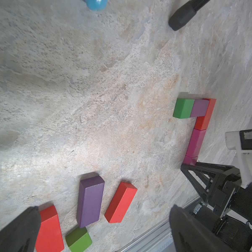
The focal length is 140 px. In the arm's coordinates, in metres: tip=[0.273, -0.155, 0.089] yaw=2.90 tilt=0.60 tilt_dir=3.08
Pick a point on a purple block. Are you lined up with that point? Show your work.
Purple block: pixel (199, 108)
Where the gripper would land if lowered vertically: (66, 159)
Error right in the picture ~ 0.243 m
Error up in the picture ~ 0.025 m
Picture right, in the arm's axes = (cos(yaw), sin(yaw)) = (cos(2.90), sin(2.90)) = (-0.971, 0.239)
Picture up, in the arm's axes = (-sin(yaw), cos(yaw)) = (-0.239, -0.971)
Move = error right * picture right + error up * picture up = 0.243 * (-0.971, 0.239) + 0.025 * (-0.239, -0.971) = (-0.242, 0.034) m
New position = tip + move = (0.273, -0.155) + (-0.242, 0.034) = (0.031, -0.121) m
Length of the move = sqrt((-0.242)**2 + 0.034**2) = 0.244 m
Lined up (within 0.02 m)? 0.244 >= 0.02, so no
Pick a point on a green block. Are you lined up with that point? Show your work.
Green block: pixel (183, 108)
Where the gripper would land if lowered vertically: (66, 159)
Error right in the picture ~ 0.190 m
Error up in the picture ~ 0.031 m
Picture right, in the arm's axes = (cos(yaw), sin(yaw)) = (cos(2.90), sin(2.90)) = (-0.971, 0.239)
Picture up, in the arm's axes = (-sin(yaw), cos(yaw)) = (-0.239, -0.971)
Move = error right * picture right + error up * picture up = 0.190 * (-0.971, 0.239) + 0.031 * (-0.239, -0.971) = (-0.192, 0.015) m
New position = tip + move = (0.273, -0.155) + (-0.192, 0.015) = (0.081, -0.140) m
Length of the move = sqrt((-0.192)**2 + 0.015**2) = 0.193 m
Lined up (within 0.02 m)? 0.193 >= 0.02, so no
